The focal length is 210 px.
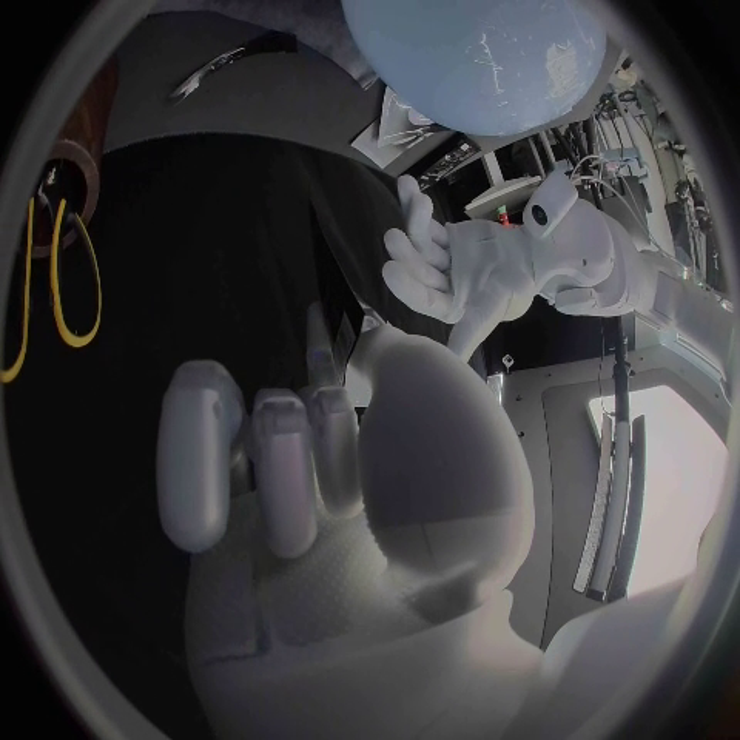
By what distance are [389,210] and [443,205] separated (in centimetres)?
147.0

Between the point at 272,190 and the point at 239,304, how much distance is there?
33.0 centimetres

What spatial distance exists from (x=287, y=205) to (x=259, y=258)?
0.20 m

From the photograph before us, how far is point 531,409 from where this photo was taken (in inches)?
71.12

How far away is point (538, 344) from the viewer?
6.875 feet

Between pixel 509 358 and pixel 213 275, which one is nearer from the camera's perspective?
pixel 213 275

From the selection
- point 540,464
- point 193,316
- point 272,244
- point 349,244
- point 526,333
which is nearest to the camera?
point 193,316

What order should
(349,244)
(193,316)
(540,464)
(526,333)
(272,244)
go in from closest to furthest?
(193,316) → (272,244) → (349,244) → (540,464) → (526,333)

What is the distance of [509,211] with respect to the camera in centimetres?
136.5

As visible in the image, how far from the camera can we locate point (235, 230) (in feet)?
1.44

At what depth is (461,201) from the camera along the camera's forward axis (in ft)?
7.00

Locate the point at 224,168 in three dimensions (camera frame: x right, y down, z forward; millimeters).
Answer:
(-398, -455, 397)

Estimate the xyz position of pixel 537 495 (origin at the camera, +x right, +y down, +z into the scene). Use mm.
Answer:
(1302, 766, 1135)

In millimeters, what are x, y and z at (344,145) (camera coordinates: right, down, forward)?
(-37, -325, 290)

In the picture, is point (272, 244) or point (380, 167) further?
point (272, 244)

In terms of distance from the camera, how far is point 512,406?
201.7cm

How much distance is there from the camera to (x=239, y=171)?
0.43 metres

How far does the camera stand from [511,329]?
2.31 m

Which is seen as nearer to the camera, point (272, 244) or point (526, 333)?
point (272, 244)

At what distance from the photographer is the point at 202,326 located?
37.8 cm

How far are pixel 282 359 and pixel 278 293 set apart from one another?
0.501ft

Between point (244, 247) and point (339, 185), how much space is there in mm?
532

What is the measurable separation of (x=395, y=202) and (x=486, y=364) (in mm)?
2400
